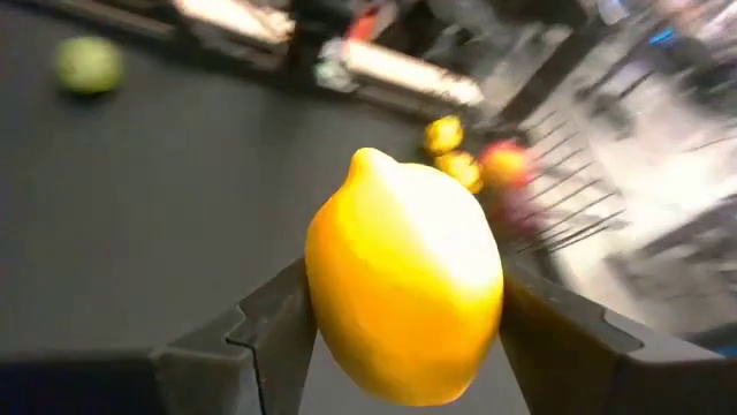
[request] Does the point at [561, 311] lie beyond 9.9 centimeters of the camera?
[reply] No
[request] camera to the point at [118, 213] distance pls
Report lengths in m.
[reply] 0.32 meters
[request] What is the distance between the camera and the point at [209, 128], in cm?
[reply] 41 centimeters
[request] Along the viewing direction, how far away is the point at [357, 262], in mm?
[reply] 80 millimeters
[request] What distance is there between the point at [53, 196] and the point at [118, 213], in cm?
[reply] 5 centimeters
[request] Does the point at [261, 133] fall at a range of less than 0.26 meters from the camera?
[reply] No
